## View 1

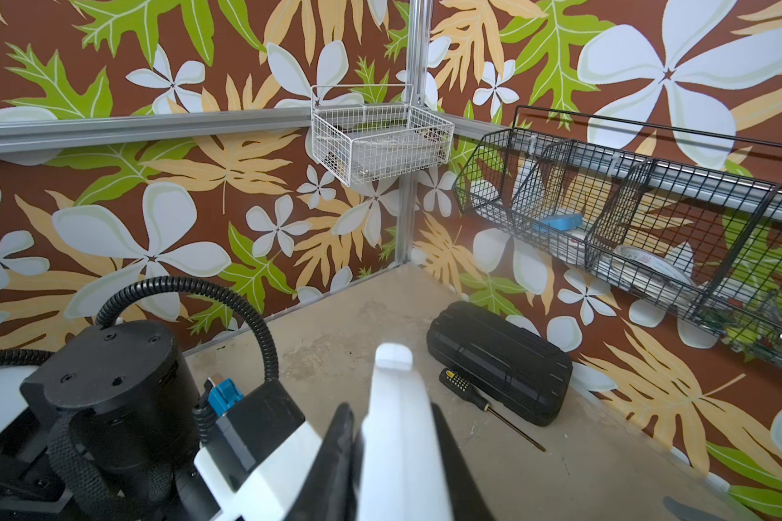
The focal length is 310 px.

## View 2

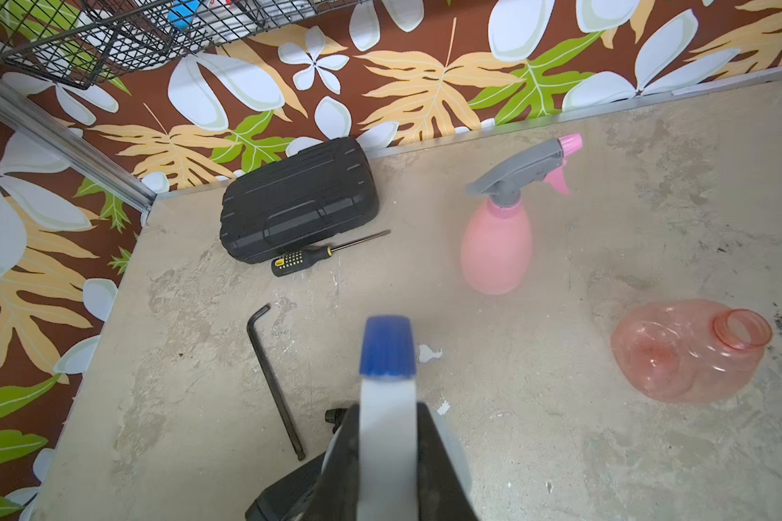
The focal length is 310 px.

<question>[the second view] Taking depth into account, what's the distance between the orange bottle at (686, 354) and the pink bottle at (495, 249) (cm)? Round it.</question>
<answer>approx. 17 cm</answer>
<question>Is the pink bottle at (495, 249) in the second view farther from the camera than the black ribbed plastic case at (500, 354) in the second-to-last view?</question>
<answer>no</answer>
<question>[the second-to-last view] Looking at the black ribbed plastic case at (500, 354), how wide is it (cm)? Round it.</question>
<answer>approx. 14 cm</answer>
